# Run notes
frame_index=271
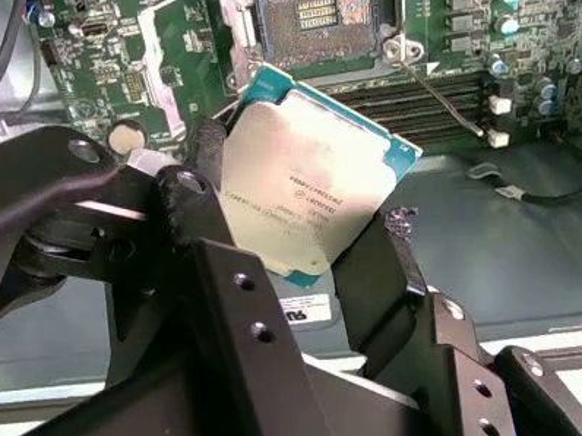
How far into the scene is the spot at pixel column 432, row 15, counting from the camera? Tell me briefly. 0.291 m.
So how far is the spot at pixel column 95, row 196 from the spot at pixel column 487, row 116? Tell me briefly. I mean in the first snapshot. About 0.261 m apart.
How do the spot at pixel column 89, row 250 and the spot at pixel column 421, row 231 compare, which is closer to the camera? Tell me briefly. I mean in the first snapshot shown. The spot at pixel column 89, row 250, I think.
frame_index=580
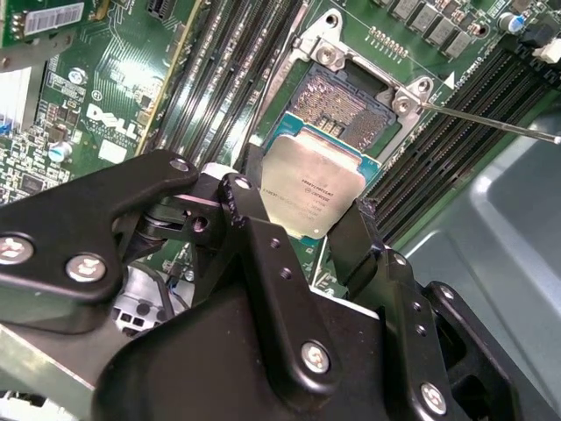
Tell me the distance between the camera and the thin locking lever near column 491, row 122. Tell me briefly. I'd estimate 0.132 m.
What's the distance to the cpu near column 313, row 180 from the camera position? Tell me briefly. About 0.143 m.
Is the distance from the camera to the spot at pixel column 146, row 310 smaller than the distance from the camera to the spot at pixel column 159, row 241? No
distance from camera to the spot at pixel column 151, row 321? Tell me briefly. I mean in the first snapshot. Depth: 0.095 m.
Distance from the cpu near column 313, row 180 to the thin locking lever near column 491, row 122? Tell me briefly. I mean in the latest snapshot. Just about 0.072 m.
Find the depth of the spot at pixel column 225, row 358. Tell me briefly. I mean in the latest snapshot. I'd say 0.060 m.
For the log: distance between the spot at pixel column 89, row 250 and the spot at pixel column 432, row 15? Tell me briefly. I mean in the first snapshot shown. About 0.241 m apart.
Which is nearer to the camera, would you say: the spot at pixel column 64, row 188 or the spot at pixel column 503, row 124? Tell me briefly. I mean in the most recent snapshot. The spot at pixel column 64, row 188 is closest.
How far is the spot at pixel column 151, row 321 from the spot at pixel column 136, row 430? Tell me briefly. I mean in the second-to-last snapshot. I'd say 0.032 m.
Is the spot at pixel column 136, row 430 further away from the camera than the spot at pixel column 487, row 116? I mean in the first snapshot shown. No
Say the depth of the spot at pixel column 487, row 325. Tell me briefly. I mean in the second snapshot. That's 0.158 m.
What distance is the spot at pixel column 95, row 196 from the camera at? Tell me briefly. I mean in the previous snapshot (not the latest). Roughly 0.100 m from the viewpoint.
